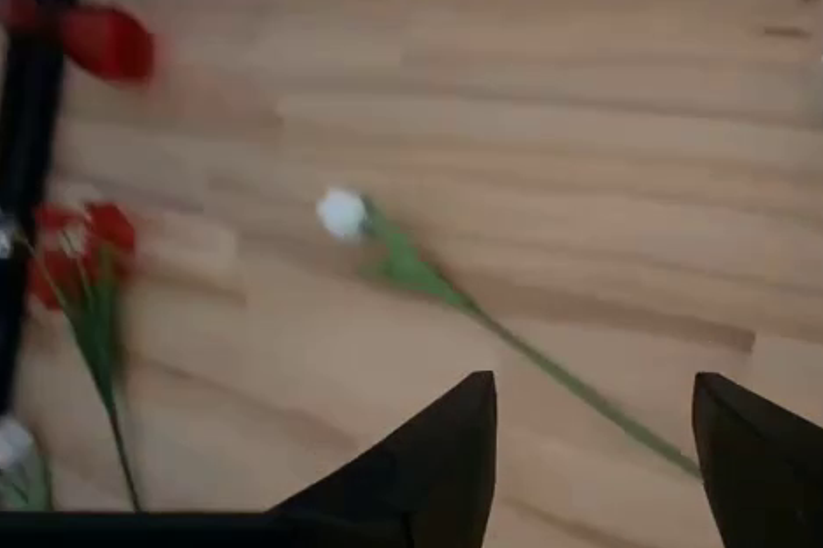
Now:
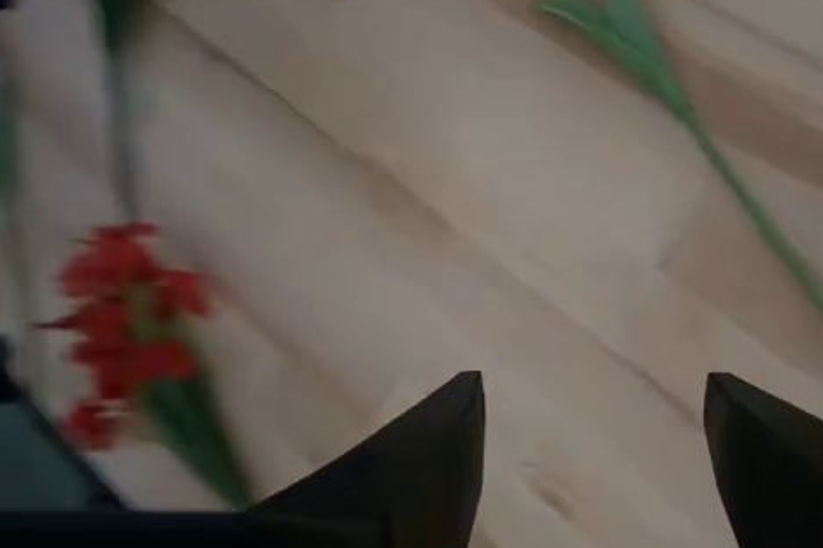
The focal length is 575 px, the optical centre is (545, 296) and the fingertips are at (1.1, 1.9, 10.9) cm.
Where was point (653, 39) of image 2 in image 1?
[428, 268]
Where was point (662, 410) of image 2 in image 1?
[537, 528]
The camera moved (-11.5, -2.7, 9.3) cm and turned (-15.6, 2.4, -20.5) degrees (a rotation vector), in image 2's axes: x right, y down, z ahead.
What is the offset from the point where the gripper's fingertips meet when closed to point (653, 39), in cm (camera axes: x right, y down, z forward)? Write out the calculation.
In image 1: (428, 268)
Lens distortion: small
Corrected for the turn = (428, 268) rotated by (15.6, -2.4, 20.5) degrees = (443, 59)
Parallax in x = 443 - 653 = -210 px
Pixels from centre = 443 - 545 = -102 px
Depth = (focal length × move right - pixels from centre × move ahead) / parallax = (575 × (-11.5) - (-102) × 9.3) / (-210) = (-6612.5 - (-948.6)) / (-210) = -5663.9 / (-210) = 27.0 cm
Right of the camera = (x - centre x) × depth / focal length = (653 - 545) × 27.0 / 575 = 5.1 cm
Down from the camera = (y - centre y) × depth / focal length = (39 - 296) × 27.0 / 575 = -12.1 cm
Offset = (right, down, depth) - fingertips = (5.1, -12.1, 27.0) - (1.1, 1.9, 10.9) = (4.0, -14.0, 16.1) cm
Between the fingers? no
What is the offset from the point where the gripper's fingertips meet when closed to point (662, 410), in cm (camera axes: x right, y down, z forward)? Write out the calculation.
In image 1: (537, 528)
Lens distortion: small
Corrected for the turn = (537, 528) rotated by (15.6, -2.4, 20.5) degrees = (465, 344)
Parallax in x = 465 - 662 = -197 px
Pixels from centre = 465 - 545 = -80 px
Depth = (focal length × move right - pixels from centre × move ahead) / parallax = (575 × (-11.5) - (-80) × 9.3) / (-197) = (-6612.5 - (-744)) / (-197) = -5868.5 / (-197) = 29.8 cm
Right of the camera = (x - centre x) × depth / focal length = (662 - 545) × 29.8 / 575 = 6.1 cm
Down from the camera = (y - centre y) × depth / focal length = (410 - 296) × 29.8 / 575 = 5.9 cm
Offset = (right, down, depth) - fingertips = (6.1, 5.9, 29.8) - (1.1, 1.9, 10.9) = (5.0, 4.0, 18.9) cm
Between the fingers? no
